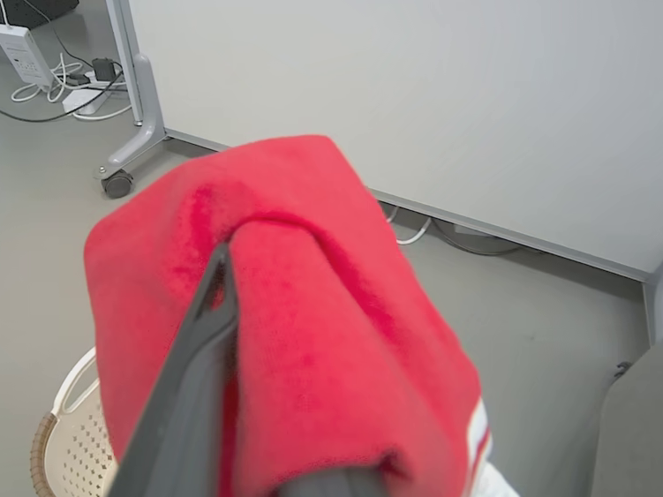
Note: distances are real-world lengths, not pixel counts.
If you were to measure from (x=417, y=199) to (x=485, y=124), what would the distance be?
0.580ft

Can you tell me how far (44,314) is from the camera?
2.123ft

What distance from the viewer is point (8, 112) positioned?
3.564 ft

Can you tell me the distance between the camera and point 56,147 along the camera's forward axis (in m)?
0.98

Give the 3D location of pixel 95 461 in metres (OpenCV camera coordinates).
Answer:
(-0.275, 0.253, 0.469)

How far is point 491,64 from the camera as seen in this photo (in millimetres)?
597

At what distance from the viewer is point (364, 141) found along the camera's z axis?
29.54 inches

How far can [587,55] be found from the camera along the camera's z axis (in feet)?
1.81

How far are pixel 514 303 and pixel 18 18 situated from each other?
2.04m

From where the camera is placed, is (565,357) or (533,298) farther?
(533,298)

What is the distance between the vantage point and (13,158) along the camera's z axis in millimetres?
939

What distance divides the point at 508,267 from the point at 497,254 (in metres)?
0.03

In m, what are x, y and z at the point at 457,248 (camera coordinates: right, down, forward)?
(0.223, -0.001, 0.830)

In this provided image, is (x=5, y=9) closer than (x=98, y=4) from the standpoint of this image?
Yes

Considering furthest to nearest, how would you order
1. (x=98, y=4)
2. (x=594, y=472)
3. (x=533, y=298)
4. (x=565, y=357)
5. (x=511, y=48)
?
1. (x=98, y=4)
2. (x=533, y=298)
3. (x=565, y=357)
4. (x=511, y=48)
5. (x=594, y=472)

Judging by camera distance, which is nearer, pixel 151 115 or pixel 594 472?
pixel 594 472

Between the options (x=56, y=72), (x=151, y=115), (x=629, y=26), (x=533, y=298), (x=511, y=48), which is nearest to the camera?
(x=629, y=26)

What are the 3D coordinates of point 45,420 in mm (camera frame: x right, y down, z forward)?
(-277, 170, 378)

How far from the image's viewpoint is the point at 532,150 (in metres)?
0.65

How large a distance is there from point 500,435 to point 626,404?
177mm

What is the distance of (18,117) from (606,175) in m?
1.35

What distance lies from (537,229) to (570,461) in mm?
330

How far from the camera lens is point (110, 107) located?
1.13 m
